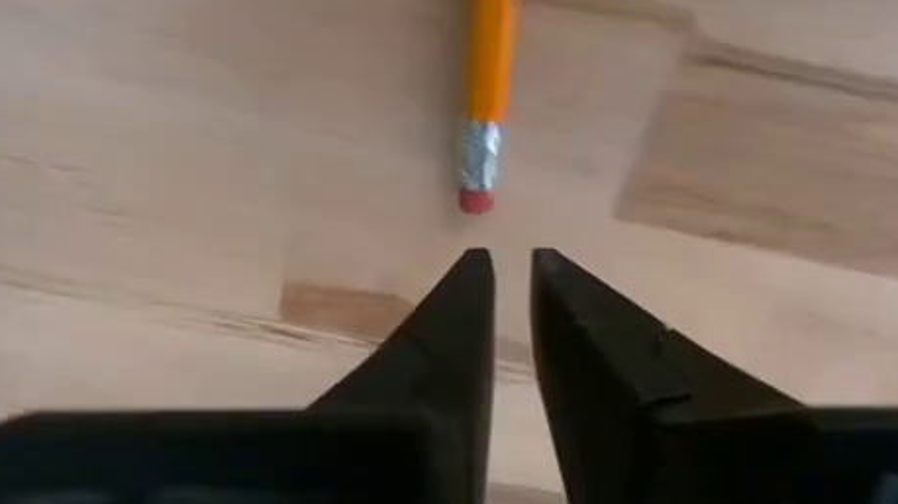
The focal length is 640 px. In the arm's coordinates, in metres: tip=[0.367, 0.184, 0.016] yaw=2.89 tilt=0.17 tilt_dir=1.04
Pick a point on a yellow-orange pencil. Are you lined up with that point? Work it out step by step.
Yellow-orange pencil: at (479, 142)
Going straight down, the gripper lands at: (517, 201)
Error right in the picture ≈ -0.008 m
Error up in the picture ≈ 0.014 m
Picture right, in the arm's axes = (cos(yaw), sin(yaw)) = (cos(2.89), sin(2.89)) = (-0.969, 0.249)
Picture up, in the arm's axes = (-sin(yaw), cos(yaw)) = (-0.249, -0.969)
Move = error right × picture right + error up × picture up = -0.008 × (-0.969, 0.249) + 0.014 × (-0.249, -0.969) = (0.004, -0.016) m
Goal = tip + move = (0.367, 0.184) + (0.004, -0.016) = (0.371, 0.168) m
Distance to move = √(0.004² + (-0.016)²) = 0.016 m
Lined up (within 0.02 m)? 0.016 < 0.02, so yes
